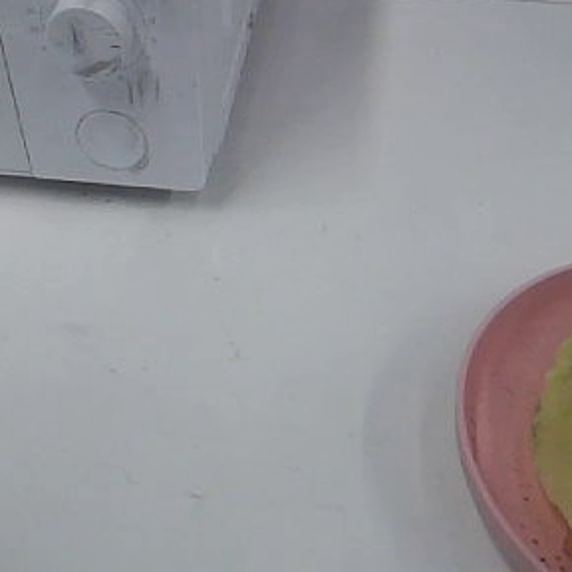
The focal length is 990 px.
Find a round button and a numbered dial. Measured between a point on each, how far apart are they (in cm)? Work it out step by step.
Round button: pixel (110, 138), depth ~ 50.1 cm
Numbered dial: pixel (92, 22), depth ~ 43.4 cm
Gap across the image ~ 3.4 cm
Depth gap = 50.1 - 43.4 = 6.7 cm
Total distance = sqrt(gap across the image**2 + depth gap**2) = sqrt(3.4**2 + 6.7**2) = 7.5 cm
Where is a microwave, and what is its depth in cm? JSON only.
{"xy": [48, 62], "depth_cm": 47.1}
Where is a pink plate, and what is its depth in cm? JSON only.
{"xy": [511, 352], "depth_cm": 45.2}
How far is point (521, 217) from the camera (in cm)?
54.2
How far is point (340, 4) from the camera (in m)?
0.68
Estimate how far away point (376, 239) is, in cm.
52.9
